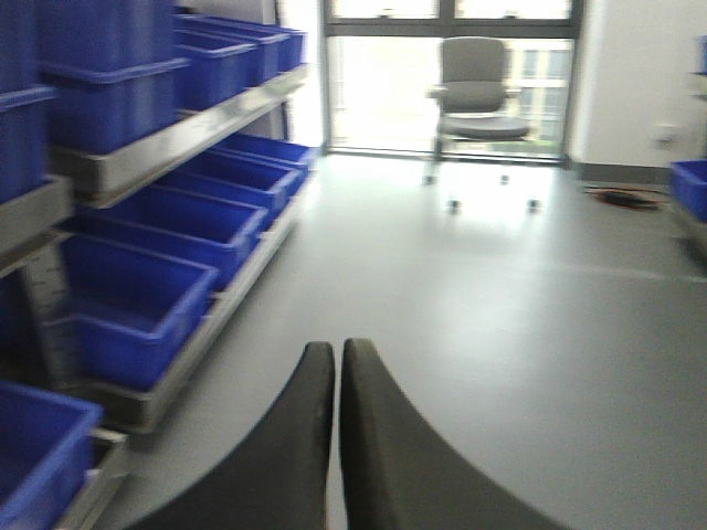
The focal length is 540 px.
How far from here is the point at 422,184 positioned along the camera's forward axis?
338.0 cm

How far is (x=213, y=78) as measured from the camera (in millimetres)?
1510

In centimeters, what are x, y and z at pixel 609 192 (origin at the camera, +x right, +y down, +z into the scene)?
(153.4, -27.4, 314.2)

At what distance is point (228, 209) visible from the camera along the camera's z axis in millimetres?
1928

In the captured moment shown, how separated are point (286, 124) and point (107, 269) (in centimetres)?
157.7

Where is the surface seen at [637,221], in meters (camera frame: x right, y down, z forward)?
(1.501, -0.097, 2.780)

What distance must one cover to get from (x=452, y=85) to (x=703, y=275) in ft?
5.556

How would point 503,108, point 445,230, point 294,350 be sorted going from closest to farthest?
point 294,350, point 445,230, point 503,108

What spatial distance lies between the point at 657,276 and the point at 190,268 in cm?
185.6

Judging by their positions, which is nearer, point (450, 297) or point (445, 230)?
point (450, 297)

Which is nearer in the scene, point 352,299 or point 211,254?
point 211,254

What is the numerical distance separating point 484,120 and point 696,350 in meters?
1.831

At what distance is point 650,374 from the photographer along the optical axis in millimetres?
1663

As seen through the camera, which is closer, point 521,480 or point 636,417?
point 521,480

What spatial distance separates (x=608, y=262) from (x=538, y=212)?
617 mm

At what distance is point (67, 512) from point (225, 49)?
3.938 feet

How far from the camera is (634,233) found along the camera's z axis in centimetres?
264.7

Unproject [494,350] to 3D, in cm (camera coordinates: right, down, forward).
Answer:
(50.3, 36.1, 179.4)

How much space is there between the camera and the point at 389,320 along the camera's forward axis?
1.966 m

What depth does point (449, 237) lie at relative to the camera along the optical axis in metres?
2.634

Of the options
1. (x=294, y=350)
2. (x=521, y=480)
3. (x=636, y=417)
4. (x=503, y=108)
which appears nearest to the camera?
(x=521, y=480)

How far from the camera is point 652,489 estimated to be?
127.1 centimetres

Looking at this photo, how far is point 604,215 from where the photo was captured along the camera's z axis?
2.856m
